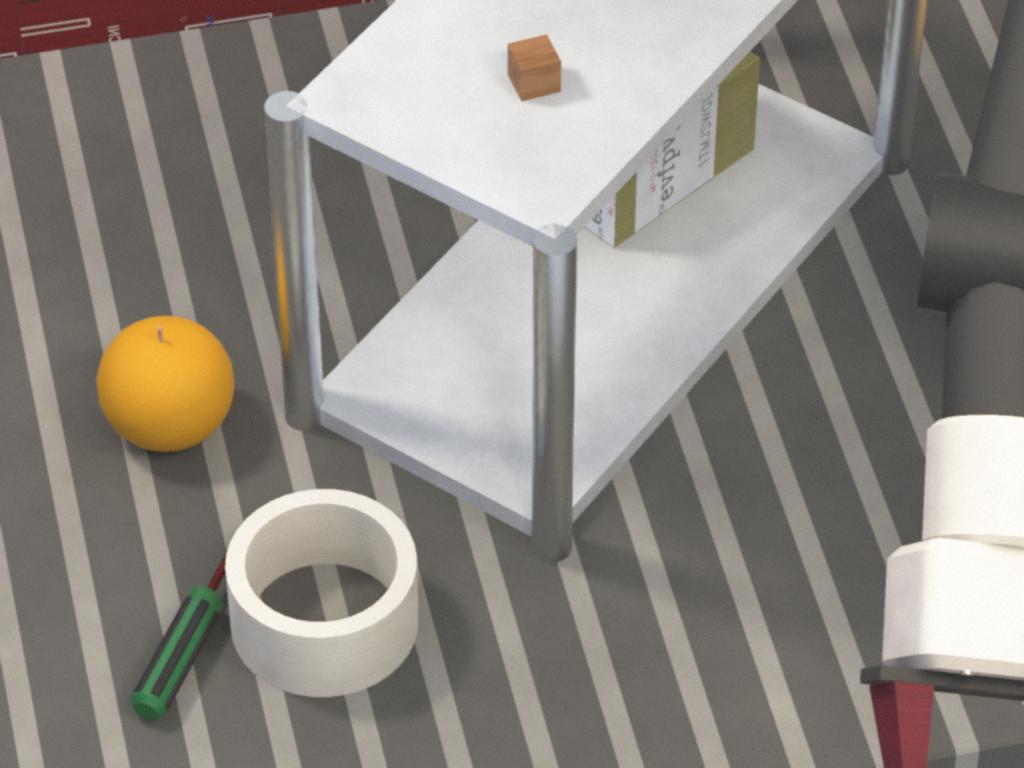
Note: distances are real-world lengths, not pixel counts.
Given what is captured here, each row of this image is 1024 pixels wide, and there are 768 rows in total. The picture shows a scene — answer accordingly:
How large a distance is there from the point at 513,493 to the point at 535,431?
0.090 metres

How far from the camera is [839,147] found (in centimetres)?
214.2

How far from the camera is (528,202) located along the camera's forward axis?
1812 millimetres

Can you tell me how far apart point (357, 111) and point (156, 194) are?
12.17 inches

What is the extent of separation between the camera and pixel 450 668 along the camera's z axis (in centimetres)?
191.4

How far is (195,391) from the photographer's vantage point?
6.452 ft

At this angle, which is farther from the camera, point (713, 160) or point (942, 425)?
point (713, 160)

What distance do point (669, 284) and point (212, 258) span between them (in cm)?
25.2

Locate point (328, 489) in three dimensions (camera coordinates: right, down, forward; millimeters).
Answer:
(-93, 53, 1929)

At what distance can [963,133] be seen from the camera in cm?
216.8

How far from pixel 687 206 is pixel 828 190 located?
0.261 feet

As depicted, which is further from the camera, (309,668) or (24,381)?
(24,381)

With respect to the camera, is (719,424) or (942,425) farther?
(719,424)

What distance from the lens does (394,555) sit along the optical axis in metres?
1.913

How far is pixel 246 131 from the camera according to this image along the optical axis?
85.38 inches

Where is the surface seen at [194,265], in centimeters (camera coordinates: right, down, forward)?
(-17.4, -6.5, 209.9)

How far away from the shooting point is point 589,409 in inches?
79.19

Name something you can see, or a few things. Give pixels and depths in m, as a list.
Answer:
- cube (534, 67): 1.844 m
